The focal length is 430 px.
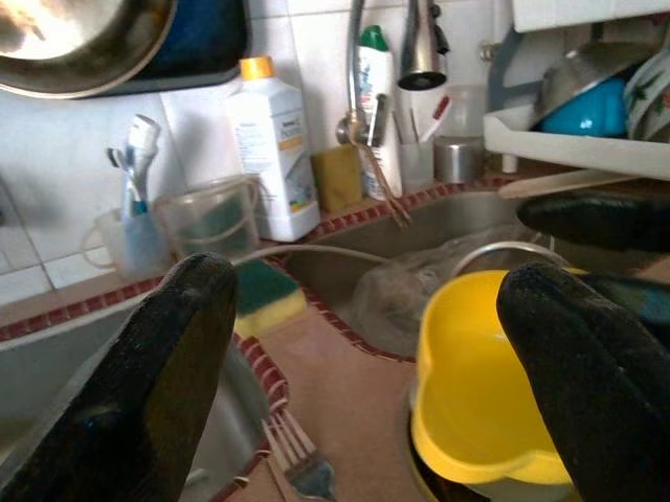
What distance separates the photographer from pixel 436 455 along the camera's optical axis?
6.96 inches

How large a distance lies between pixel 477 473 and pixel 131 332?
161 mm

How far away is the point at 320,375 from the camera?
0.32 m

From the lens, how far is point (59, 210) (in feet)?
1.64

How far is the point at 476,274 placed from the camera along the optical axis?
0.805 feet

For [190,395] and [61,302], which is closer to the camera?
[190,395]

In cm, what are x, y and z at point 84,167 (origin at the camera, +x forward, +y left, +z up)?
(49.9, 30.2, 9.5)

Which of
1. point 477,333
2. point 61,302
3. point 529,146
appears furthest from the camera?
point 529,146

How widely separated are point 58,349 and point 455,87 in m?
0.68

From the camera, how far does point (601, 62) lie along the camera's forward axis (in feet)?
2.00

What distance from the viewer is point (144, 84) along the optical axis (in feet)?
1.59

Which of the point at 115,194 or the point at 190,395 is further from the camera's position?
the point at 115,194

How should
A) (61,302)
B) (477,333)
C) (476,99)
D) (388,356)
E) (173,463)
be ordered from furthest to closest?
1. (476,99)
2. (61,302)
3. (388,356)
4. (477,333)
5. (173,463)

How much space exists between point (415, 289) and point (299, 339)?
10.37 inches

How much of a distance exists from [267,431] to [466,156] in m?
0.56

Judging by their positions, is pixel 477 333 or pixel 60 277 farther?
pixel 60 277

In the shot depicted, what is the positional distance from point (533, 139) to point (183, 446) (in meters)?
0.65

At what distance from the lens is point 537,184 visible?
1.995 feet

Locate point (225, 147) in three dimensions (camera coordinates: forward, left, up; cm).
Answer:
(57.2, 15.3, 13.5)

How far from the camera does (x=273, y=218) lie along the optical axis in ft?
1.78

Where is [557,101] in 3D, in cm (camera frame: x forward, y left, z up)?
(64.1, -33.3, 22.2)

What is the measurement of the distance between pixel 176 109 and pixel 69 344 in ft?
1.00

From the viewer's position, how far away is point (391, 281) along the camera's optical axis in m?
0.59
